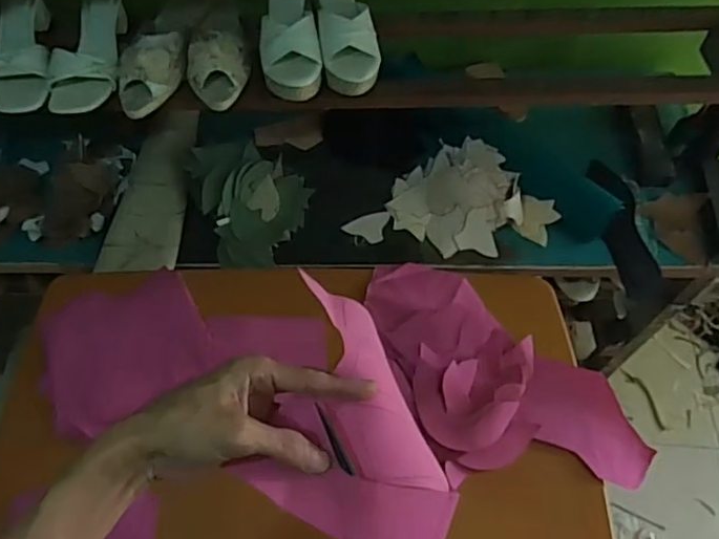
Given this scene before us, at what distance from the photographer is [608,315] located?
1.425m

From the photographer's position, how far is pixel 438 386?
0.797 m

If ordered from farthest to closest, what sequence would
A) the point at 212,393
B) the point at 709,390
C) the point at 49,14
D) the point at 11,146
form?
1. the point at 709,390
2. the point at 11,146
3. the point at 49,14
4. the point at 212,393

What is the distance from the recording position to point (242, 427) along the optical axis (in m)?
0.378

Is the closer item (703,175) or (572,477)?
(572,477)

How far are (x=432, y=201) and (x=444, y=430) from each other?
41.1 centimetres

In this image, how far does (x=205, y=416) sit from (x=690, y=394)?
4.784ft

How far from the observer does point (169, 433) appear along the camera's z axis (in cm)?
36.8

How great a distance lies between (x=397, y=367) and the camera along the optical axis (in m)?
0.817

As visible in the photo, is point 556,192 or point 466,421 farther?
point 556,192

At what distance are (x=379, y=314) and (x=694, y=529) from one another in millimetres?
992

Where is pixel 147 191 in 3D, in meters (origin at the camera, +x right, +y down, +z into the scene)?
(-0.355, -0.130, 0.999)

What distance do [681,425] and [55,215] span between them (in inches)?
55.55

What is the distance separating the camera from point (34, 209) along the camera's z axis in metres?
1.091

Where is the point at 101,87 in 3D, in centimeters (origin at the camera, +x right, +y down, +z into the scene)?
(-36.3, -25.5, 83.3)

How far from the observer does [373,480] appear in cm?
40.5

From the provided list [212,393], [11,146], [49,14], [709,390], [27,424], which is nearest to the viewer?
[212,393]

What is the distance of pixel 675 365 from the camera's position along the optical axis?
156.9 cm

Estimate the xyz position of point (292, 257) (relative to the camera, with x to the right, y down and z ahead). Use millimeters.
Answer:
(-113, -20, 1005)

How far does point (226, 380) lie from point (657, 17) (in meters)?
0.935

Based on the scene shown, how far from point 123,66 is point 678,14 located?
0.854m

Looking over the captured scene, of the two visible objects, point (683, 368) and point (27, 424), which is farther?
point (683, 368)

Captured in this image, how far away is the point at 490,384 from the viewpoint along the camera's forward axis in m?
0.799
